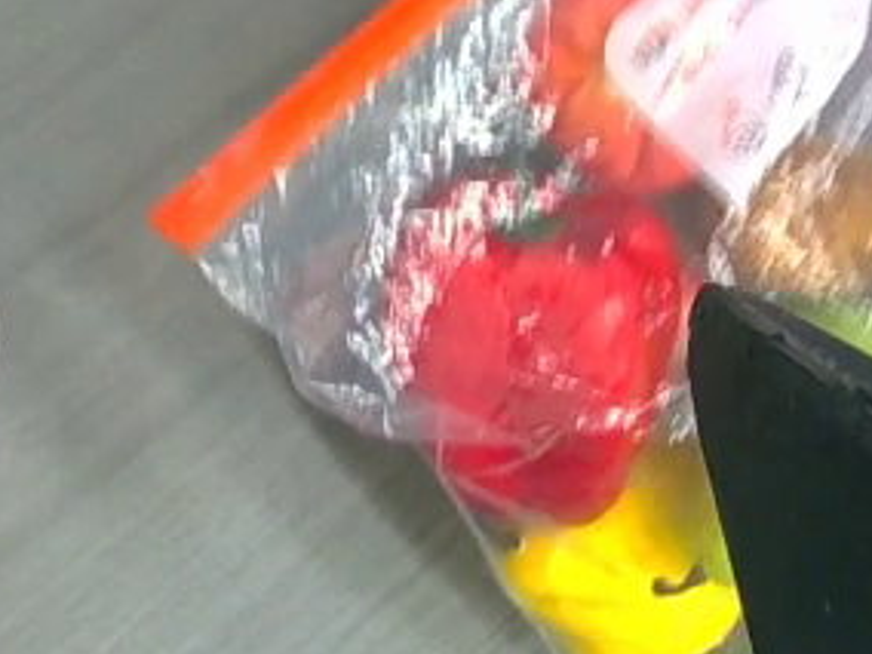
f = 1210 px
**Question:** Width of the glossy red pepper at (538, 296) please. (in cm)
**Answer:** Roughly 7.1 cm

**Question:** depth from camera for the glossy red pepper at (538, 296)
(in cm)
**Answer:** Roughly 30.0 cm

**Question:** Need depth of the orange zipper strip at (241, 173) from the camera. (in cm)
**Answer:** Roughly 28.7 cm

